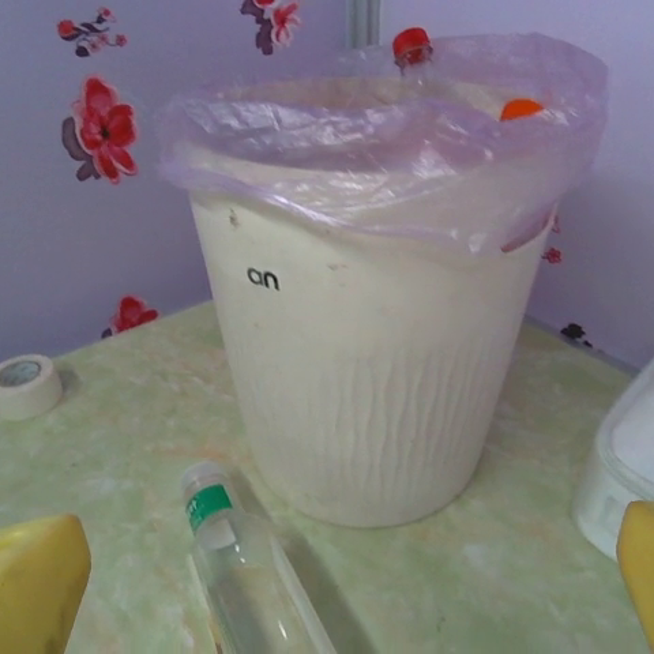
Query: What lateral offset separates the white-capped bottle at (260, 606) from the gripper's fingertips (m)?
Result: Left by 0.060 metres
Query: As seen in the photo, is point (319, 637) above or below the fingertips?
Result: Below
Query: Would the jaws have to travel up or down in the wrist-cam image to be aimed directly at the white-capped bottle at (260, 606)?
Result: Down
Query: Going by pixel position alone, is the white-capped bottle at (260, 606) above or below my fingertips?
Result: Below
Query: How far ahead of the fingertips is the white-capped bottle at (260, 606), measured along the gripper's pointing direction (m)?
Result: ~0.190 metres
